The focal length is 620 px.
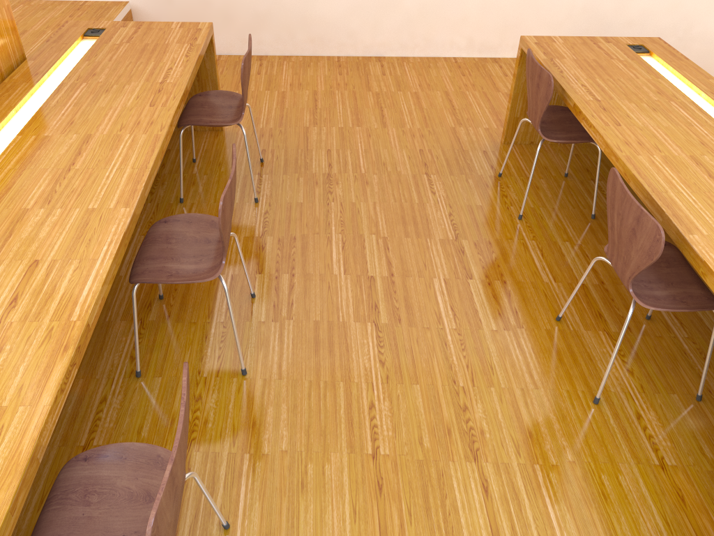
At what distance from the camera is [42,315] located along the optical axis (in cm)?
147

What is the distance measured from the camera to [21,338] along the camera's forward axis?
141 centimetres

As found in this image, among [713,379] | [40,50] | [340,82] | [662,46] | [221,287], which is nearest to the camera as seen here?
[713,379]

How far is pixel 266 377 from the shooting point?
214 centimetres

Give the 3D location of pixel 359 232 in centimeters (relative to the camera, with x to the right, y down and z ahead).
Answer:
(1, -16, 285)

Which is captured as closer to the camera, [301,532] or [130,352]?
[301,532]

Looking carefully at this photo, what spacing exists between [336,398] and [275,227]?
1.05m

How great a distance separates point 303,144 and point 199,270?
170 centimetres

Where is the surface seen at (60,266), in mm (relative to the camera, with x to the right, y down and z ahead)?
(-779, -3, 1623)

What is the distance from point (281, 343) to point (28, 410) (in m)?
1.09

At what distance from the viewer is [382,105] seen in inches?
157

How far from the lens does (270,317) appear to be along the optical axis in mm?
2380

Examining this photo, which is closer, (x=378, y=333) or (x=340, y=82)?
(x=378, y=333)

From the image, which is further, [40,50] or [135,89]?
[40,50]

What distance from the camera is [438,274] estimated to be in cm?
262

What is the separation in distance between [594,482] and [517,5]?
374 cm

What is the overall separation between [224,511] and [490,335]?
114cm

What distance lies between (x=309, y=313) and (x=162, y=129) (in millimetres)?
877

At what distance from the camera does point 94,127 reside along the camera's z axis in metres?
2.27

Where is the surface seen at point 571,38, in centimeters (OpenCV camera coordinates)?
(113, -121, 325)

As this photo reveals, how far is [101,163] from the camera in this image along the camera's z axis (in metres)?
2.06

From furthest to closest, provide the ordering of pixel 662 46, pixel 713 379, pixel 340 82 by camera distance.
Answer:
pixel 340 82 > pixel 662 46 > pixel 713 379

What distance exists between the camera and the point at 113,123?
7.54 feet
